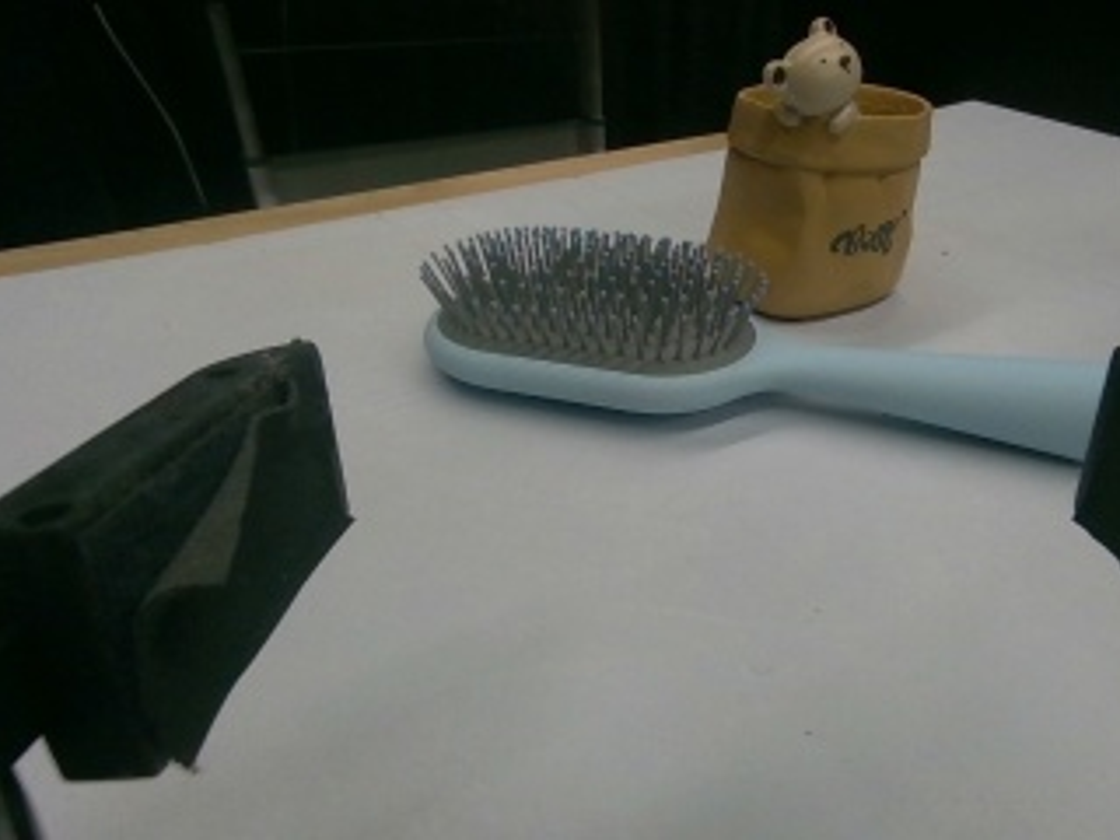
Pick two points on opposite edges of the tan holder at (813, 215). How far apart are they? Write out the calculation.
Actual span ≈ 7.6 cm
Edges: (722, 182), (912, 217)
Apparent span = √((912 − 722)² + (217 − 182)²) = 193 px
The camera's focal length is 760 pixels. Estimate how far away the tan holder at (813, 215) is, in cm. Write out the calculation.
Distance = focal length × actual span ÷ apparent span = 760 × 7.6 ÷ 193 = 29.9 cm
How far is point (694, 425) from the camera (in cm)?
24.5
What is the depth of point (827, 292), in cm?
29.7
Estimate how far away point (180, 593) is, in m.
0.062
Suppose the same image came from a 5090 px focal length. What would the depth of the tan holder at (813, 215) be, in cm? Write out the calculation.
Distance = focal length × actual span ÷ apparent span = 5090 × 7.6 ÷ 193 = 200.4 cm
